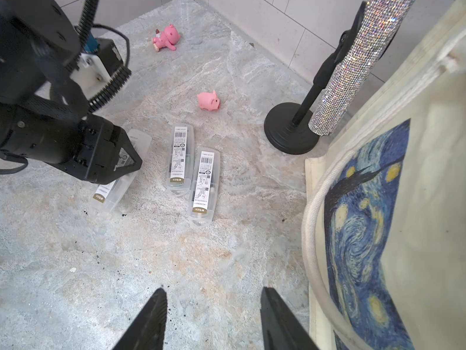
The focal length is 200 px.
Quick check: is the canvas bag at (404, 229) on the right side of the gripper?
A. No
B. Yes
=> B.
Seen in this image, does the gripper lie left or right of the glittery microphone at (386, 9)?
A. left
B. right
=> A.
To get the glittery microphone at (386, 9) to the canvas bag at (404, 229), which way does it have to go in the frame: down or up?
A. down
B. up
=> A.
